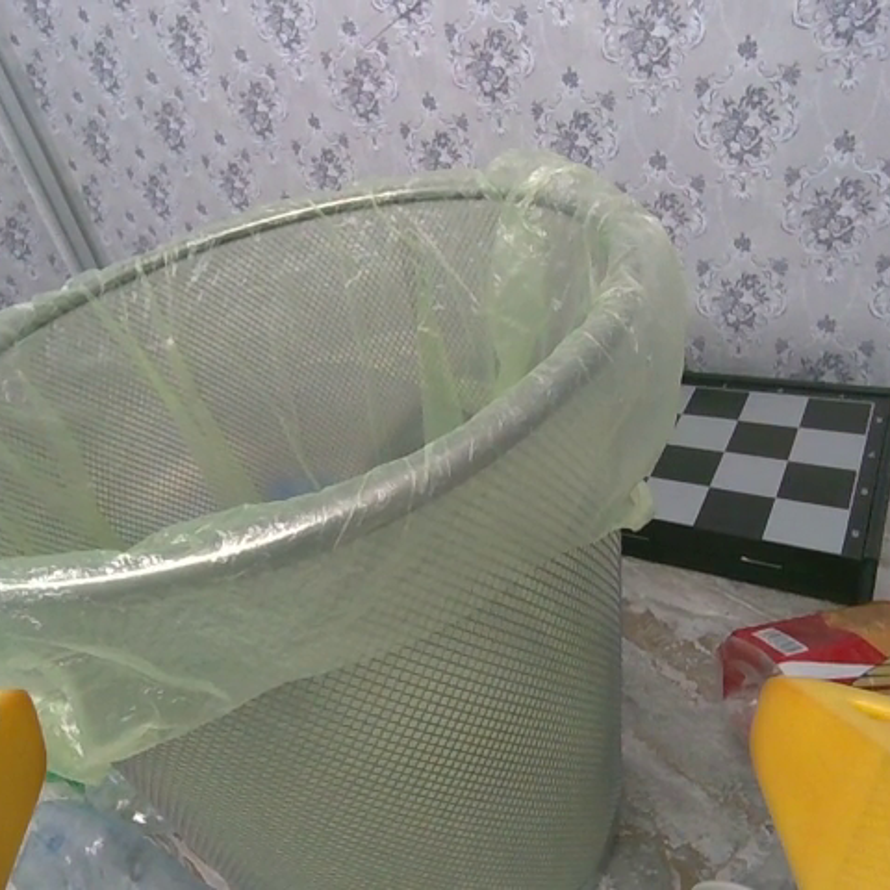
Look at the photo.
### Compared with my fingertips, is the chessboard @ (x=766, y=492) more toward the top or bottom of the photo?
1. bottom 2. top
2. top

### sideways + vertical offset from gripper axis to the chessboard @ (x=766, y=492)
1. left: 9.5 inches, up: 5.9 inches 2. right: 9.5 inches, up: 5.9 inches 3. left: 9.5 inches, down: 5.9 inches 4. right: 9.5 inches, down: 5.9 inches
4. right: 9.5 inches, down: 5.9 inches

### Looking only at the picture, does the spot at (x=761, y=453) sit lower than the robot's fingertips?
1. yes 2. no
2. no

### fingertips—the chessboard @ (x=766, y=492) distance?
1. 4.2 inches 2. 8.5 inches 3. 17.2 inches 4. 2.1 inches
3. 17.2 inches

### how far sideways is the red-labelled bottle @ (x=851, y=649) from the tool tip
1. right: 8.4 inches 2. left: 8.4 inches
1. right: 8.4 inches

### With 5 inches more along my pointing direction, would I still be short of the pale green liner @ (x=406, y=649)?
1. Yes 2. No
2. No

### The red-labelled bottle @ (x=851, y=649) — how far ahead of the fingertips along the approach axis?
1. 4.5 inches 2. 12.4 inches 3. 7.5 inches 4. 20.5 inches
3. 7.5 inches

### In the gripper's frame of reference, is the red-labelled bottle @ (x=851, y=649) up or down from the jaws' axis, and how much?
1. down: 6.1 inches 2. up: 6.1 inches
1. down: 6.1 inches

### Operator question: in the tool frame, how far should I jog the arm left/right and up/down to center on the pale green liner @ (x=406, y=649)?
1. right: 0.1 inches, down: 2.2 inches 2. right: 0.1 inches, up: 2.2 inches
1. right: 0.1 inches, down: 2.2 inches

